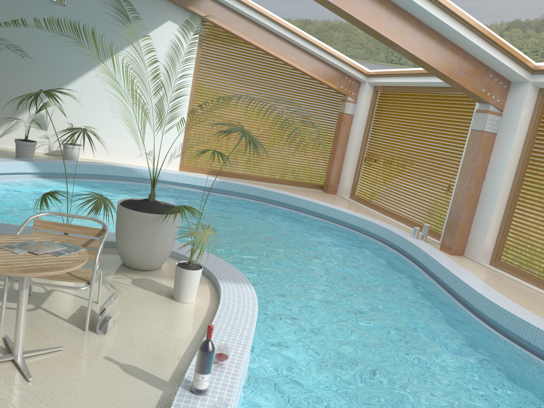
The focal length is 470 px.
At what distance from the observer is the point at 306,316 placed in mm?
5154

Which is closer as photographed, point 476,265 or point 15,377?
point 15,377

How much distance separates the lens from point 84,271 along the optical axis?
3.65 metres

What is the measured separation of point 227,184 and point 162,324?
24.4ft

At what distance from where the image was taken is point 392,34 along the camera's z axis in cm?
690

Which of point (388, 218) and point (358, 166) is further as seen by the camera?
point (358, 166)

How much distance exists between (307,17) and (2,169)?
1283 cm

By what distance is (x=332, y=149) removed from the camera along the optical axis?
12.8 meters

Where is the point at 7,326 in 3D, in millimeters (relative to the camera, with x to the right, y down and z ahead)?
(-1879, 874, 3350)

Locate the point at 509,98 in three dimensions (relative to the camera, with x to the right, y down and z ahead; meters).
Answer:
(3.94, -1.76, 7.81)

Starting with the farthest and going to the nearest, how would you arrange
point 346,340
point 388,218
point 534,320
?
point 388,218 → point 534,320 → point 346,340

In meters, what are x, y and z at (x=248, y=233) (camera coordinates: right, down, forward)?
(-0.40, 0.51, 8.15)

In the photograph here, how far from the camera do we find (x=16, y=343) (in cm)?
296

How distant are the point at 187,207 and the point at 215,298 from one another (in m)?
0.92

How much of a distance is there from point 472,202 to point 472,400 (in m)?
4.77

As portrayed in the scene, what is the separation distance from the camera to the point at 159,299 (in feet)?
14.0

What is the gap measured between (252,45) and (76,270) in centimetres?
900

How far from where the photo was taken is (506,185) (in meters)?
7.80

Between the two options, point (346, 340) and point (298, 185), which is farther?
point (298, 185)

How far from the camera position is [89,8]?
1020 centimetres

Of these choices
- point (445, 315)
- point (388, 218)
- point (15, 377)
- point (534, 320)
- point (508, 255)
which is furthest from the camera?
point (508, 255)

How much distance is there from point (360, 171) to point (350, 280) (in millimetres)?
6414

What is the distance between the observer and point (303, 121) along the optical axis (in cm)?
380
